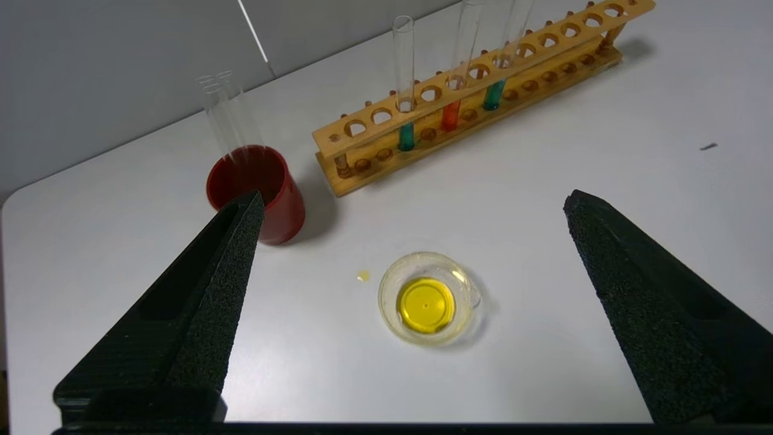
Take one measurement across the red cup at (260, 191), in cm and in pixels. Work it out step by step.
True size ≈ 11.0 cm
Opposite edges: (218, 160), (303, 222)
Size in pixels = sqrt((303 - 218)^2 + (222 - 160)^2) = 105 px
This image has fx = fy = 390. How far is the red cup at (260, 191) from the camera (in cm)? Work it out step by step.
Distance from the camera = focal length * true size / size in pixels = 390 * 11.0 / 105 = 40.9 cm
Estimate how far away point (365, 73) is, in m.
0.54
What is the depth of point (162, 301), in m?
0.08
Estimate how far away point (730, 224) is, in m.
0.41
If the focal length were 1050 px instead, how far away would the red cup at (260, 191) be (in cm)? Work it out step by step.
Distance from the camera = focal length * true size / size in pixels = 1050 * 11.0 / 105 = 110.0 cm
